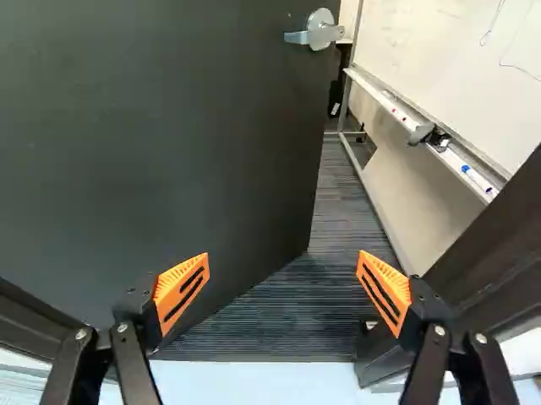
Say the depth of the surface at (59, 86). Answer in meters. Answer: Somewhere near 0.287 meters.
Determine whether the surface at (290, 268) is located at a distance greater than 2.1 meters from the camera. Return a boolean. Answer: False
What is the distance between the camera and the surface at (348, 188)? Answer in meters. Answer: About 1.581 meters.
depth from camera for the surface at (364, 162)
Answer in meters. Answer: It's about 1.741 meters away.
